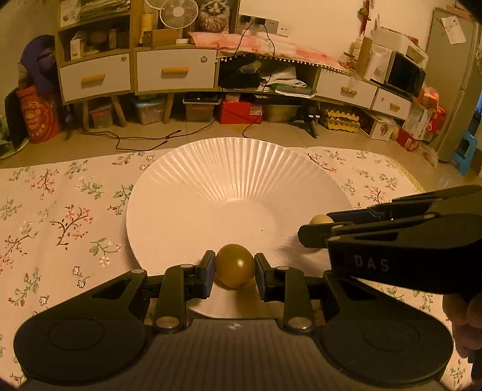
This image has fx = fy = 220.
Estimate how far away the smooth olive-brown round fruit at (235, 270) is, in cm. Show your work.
Real span ~ 2.8 cm
Edge pixels: (235, 243), (235, 289)
Span in the image = 289 - 243 = 46 px
Distance = focal length * real span / span in the image = 220 * 2.8 / 46 = 13.4 cm
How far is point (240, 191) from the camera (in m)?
0.21
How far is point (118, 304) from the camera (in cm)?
6.4
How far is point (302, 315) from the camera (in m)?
0.06
